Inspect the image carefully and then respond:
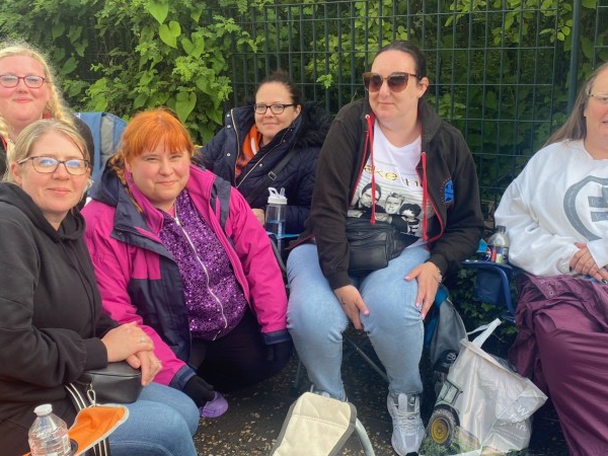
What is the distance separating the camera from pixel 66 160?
224cm

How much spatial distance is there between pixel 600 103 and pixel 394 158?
100 cm

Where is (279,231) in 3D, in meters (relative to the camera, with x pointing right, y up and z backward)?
(-0.14, -0.02, -3.75)

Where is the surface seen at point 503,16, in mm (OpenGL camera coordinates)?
(1224, 1299, -3970)

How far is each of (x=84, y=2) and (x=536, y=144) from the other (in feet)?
10.8

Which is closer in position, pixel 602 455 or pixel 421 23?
pixel 602 455

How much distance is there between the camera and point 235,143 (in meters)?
4.04

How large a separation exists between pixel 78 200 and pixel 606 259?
7.49 feet

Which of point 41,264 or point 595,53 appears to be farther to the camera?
point 595,53

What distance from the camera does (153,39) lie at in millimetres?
4623

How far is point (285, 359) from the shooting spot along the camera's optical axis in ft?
11.0

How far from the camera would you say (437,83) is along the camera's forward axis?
422cm

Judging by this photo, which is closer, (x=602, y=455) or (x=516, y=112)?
(x=602, y=455)

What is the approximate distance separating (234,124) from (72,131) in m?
1.81

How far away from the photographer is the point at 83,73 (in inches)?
206

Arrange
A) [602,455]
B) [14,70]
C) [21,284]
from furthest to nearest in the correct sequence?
[14,70], [602,455], [21,284]

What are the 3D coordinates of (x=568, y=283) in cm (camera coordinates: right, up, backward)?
(119, -25, -290)

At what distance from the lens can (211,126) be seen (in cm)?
487

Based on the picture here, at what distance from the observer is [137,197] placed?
2.90m

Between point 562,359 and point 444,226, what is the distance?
895mm

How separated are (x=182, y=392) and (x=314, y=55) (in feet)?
8.82

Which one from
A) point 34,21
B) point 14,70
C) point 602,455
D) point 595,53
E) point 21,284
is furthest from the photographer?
point 34,21

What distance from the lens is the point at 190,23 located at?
472cm
